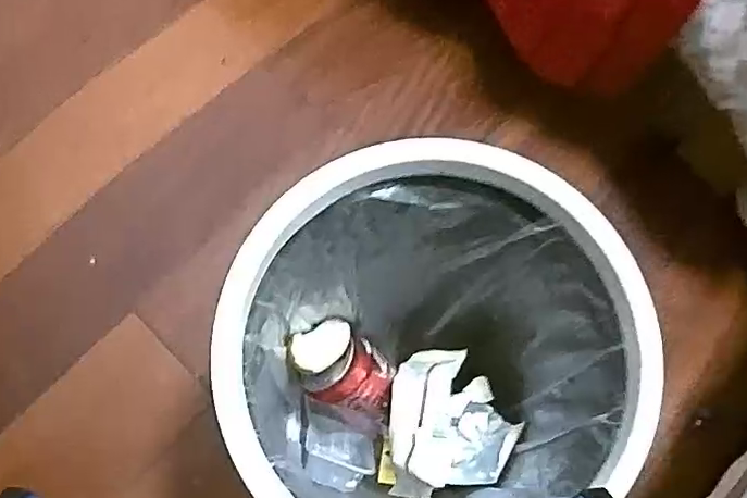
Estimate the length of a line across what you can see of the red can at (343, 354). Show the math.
Physical span: about 6.3 cm
Edge pixels: (331, 405), (351, 325)
Apparent span = sqrt((351 - 331)^2 + (405 - 325)^2) = 82 px
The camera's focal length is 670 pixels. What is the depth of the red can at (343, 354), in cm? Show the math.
Depth = focal length * physical span / apparent span = 670 * 6.3 / 82 = 51.5 cm
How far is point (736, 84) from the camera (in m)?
0.483
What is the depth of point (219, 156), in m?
0.686
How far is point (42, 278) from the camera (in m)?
0.641
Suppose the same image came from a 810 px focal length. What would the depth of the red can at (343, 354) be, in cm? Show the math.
Depth = focal length * physical span / apparent span = 810 * 6.3 / 82 = 62.2 cm
